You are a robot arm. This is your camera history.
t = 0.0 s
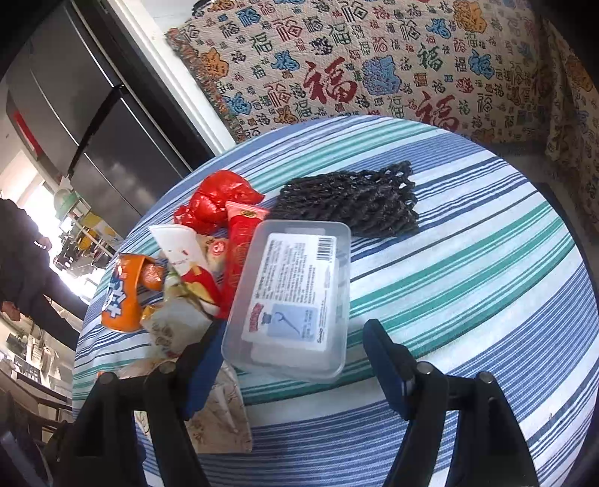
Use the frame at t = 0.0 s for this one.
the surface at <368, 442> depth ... 8 cm
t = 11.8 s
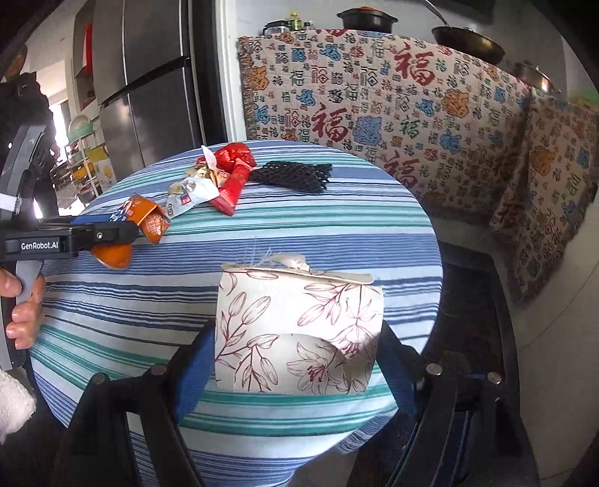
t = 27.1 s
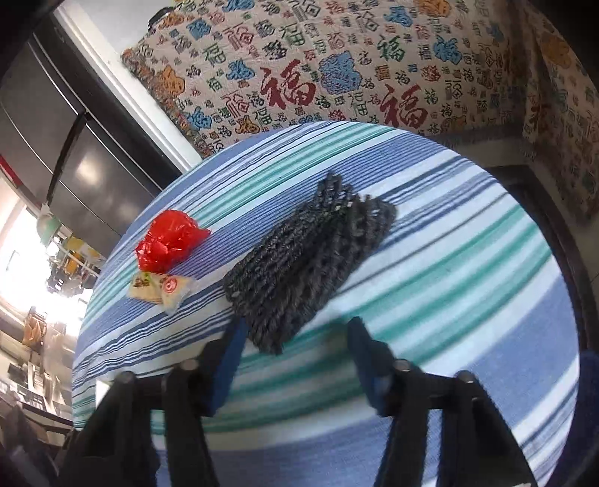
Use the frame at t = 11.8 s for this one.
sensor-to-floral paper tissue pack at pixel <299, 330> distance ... 10 cm
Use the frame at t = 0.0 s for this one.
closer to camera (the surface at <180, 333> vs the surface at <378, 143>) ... the surface at <180, 333>
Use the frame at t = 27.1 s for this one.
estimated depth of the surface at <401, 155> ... 18 cm
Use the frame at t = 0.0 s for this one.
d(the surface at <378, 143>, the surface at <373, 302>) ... 19 cm
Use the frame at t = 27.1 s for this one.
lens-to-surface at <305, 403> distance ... 10 cm
